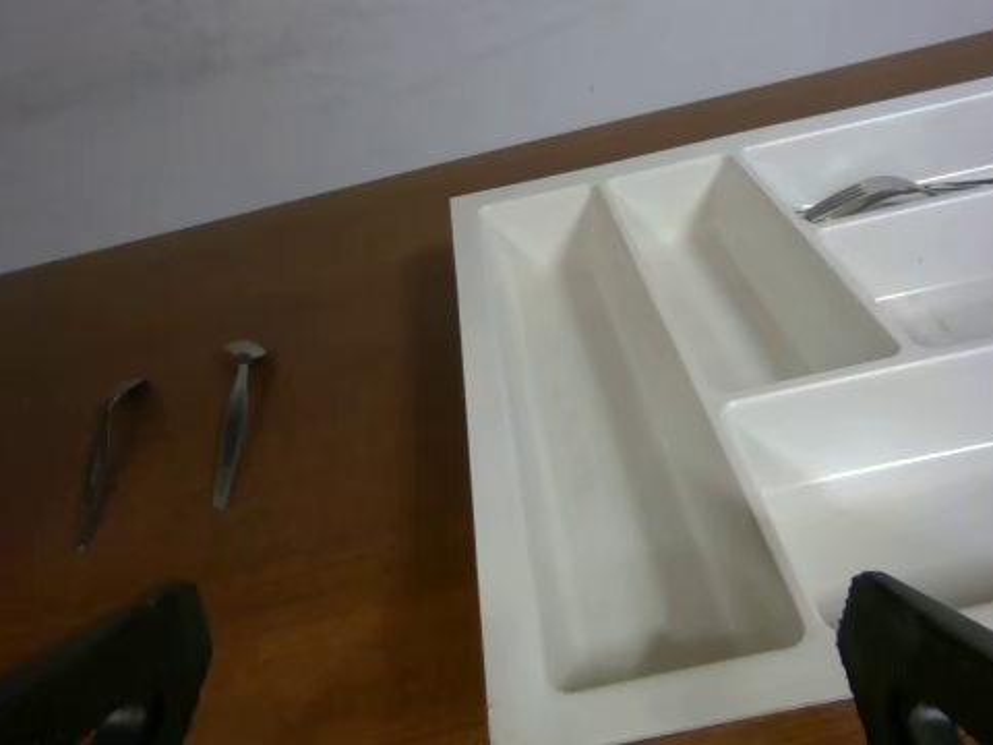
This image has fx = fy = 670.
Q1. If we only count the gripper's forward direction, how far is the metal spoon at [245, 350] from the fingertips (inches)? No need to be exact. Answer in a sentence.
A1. The remaining forward travel before the fingers are even with the metal spoon at [245, 350] is 12 inches.

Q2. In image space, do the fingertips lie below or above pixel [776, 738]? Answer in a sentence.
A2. The fingertips appear above pixel [776, 738] in the image.

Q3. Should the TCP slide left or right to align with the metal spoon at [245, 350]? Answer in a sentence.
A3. From the hand's current position, the metal spoon at [245, 350] is to the left.

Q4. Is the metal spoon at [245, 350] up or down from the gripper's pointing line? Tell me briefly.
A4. It's down.

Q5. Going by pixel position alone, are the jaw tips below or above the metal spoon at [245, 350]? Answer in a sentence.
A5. The jaw tips appear below the metal spoon at [245, 350] in the shot.

